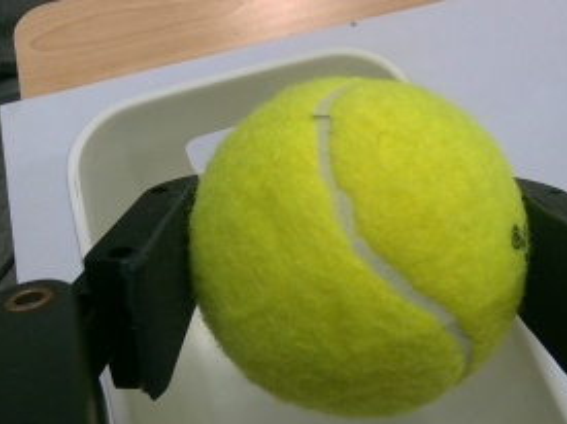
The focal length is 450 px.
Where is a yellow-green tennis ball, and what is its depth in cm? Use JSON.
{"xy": [359, 241], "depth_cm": 7.2}
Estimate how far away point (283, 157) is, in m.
0.077
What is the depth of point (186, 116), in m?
0.138
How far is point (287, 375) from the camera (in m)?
0.081
